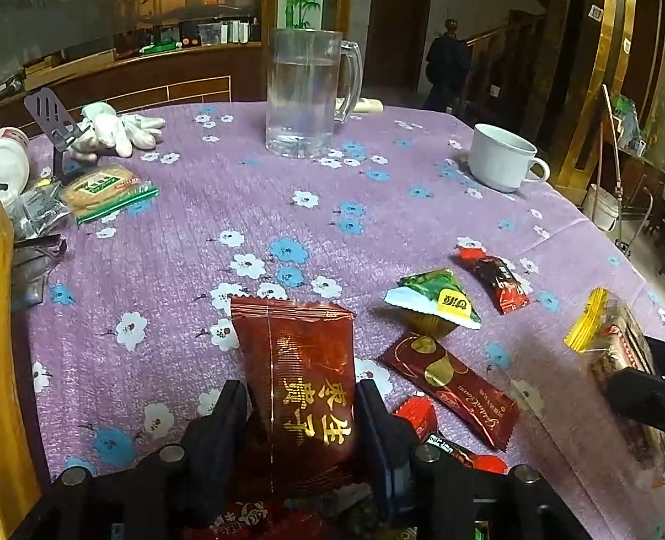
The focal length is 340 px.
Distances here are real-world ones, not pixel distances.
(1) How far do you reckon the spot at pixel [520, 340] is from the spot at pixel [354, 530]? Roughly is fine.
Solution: approximately 6 in
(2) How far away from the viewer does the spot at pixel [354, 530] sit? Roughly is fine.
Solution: approximately 4 in
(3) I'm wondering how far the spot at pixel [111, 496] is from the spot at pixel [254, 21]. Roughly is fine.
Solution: approximately 48 in
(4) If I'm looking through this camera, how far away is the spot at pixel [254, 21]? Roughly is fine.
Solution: approximately 34 in
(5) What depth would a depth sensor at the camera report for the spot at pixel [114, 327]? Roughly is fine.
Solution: approximately 7 in
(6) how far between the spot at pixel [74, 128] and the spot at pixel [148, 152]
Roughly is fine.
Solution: approximately 4 in
